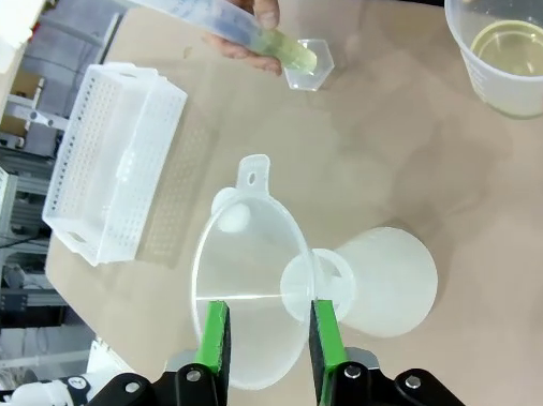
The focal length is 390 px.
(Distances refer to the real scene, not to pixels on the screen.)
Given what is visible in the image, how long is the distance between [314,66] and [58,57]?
11.129ft

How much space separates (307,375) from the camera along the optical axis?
39.2 centimetres

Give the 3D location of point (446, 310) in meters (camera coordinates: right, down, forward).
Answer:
(0.165, 0.099, 0.328)

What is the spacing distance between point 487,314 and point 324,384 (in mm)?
266

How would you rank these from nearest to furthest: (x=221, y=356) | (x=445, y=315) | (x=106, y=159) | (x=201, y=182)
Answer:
(x=221, y=356)
(x=445, y=315)
(x=201, y=182)
(x=106, y=159)

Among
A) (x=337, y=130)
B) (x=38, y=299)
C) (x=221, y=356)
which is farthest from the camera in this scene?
(x=38, y=299)

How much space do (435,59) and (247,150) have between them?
0.812ft

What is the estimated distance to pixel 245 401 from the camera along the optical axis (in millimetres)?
427

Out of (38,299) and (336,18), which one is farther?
(38,299)

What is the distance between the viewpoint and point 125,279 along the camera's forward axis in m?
0.574

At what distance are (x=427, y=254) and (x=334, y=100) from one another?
0.199m

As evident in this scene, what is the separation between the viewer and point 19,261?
1722 millimetres

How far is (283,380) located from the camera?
40.5 cm

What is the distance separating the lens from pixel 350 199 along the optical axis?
15.66 inches

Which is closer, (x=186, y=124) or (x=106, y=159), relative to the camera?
(x=186, y=124)

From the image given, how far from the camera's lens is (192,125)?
1.763 feet

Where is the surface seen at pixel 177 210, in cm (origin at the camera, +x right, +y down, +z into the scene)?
(-13.0, 1.0, 53.0)

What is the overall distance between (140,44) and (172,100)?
0.216 m

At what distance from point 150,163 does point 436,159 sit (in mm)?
381

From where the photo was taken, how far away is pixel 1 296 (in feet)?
4.562

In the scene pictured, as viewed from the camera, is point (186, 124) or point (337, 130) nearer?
point (337, 130)

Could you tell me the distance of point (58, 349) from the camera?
223.0 centimetres

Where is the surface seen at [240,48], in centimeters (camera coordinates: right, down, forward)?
(-2.7, -13.9, 32.9)
